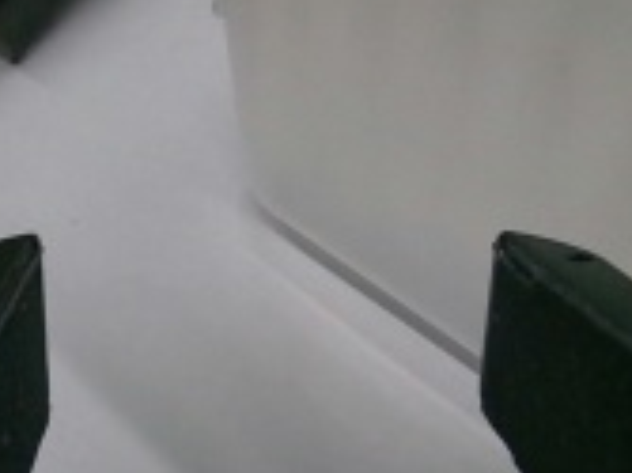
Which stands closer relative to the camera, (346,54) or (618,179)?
(618,179)

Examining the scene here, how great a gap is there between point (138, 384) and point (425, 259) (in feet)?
0.197

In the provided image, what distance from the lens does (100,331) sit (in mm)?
167

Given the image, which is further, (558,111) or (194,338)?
(194,338)

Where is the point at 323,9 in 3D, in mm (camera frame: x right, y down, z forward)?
(1, -37, 136)

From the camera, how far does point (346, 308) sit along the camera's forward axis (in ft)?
0.577

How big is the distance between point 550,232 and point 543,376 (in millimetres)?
45

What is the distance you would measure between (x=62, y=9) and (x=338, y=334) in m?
0.148

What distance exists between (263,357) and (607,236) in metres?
0.070

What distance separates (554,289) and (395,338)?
85 millimetres

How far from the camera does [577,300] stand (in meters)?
0.084

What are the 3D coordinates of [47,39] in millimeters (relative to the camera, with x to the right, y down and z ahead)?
(-81, -60, 239)

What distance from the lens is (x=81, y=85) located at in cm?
22.5

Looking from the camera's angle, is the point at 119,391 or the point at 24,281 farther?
the point at 119,391

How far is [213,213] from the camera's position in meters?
0.192

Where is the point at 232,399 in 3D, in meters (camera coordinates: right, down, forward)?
(-0.016, 0.031, 0.158)

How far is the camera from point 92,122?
0.214m

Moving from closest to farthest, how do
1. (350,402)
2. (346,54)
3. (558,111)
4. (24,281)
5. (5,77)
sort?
(24,281) < (558,111) < (346,54) < (350,402) < (5,77)

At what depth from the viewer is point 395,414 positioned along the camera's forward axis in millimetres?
159

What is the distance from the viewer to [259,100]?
163 mm

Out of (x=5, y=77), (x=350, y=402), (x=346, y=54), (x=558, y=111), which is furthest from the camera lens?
(x=5, y=77)

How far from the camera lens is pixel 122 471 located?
0.478ft
